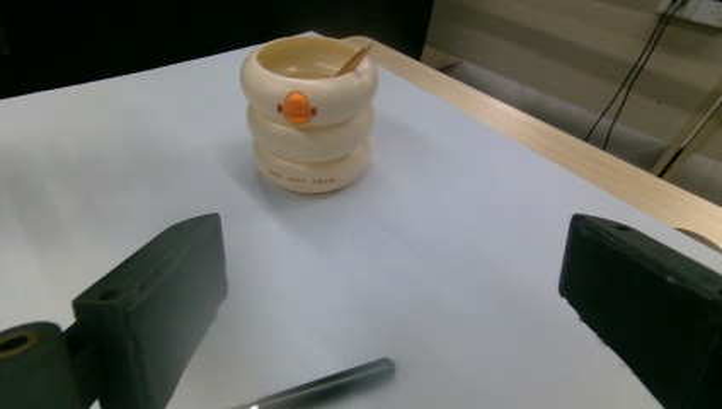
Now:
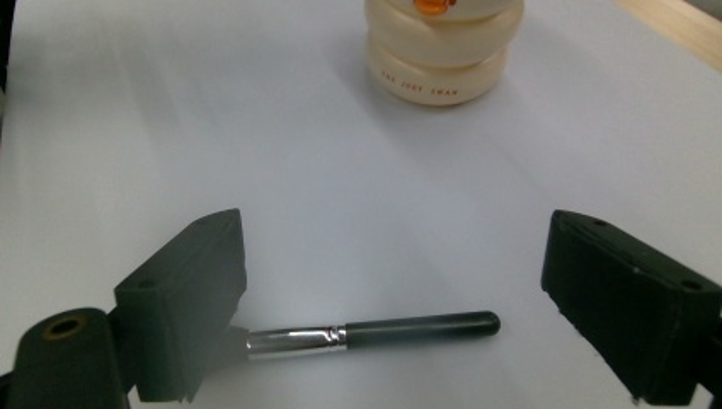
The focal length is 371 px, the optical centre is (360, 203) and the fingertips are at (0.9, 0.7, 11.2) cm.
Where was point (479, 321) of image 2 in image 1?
[377, 368]
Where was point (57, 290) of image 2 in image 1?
out of view
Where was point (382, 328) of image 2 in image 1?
[295, 393]
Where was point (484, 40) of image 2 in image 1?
[348, 137]
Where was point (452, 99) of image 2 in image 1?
[331, 186]
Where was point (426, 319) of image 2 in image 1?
[333, 376]
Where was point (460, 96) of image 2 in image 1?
[338, 182]
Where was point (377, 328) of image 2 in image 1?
[290, 394]
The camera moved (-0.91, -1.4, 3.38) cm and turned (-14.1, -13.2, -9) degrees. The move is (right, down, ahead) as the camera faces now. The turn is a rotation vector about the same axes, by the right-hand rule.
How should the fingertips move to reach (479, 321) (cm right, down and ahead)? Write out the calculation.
In image 1: (377, 368)
Lens distortion: small
Corrected for the turn = (377, 368) rotated by (14.1, 13.2, 9) degrees = (442, 278)
Disparity in y = 278 - 321 = -43 px
Pixels from centre = 278 - 203 = 75 px
Depth = (focal length * move down - pixels from centre * move ahead) / disparity = (371 * (-1.4) - 75 * 3.38) / (-43) = (-519.4 - 253.5) / (-43) = -772.9 / (-43) = 18.0 cm
Right of the camera = (x - centre x) * depth / focal length = (479 - 360) * 18.0 / 371 = 5.8 cm
Down from the camera = (y - centre y) * depth / focal length = (321 - 203) * 18.0 / 371 = 5.7 cm
Offset = (right, down, depth) - fingertips = (5.8, 5.7, 18.0) - (0.9, 0.7, 11.2) = (4.9, 5.0, 6.8) cm
Between the fingers? no
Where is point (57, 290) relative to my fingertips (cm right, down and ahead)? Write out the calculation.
In image 1: out of view, so can't triangulate
Depth by eye: about 19.8 cm
Right of the camera: about -16.4 cm
Down from the camera: about 4.7 cm
Offset = (right, down, depth) - fingertips = (-16.4, 4.7, 19.8) - (0.9, 0.7, 11.2) = (-17.3, 4.0, 8.6) cm
Between the fingers? no
